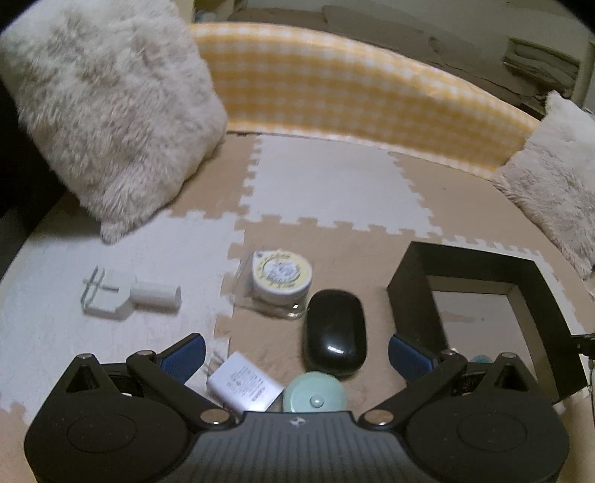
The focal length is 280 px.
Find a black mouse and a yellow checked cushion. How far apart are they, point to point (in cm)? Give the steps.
Black mouse: pixel (335, 344), depth: about 20.7 cm
Yellow checked cushion: pixel (279, 79), depth: about 43.2 cm
Offset in the image plane: about 42.2 cm
Depth offset = 43.2 - 20.7 = 22.5 cm
Distance = sqrt(offset in the image plane^2 + depth offset^2) = sqrt(42.2^2 + 22.5^2) = 47.8 cm
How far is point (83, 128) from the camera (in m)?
0.189
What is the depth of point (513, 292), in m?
0.286
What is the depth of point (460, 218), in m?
0.417
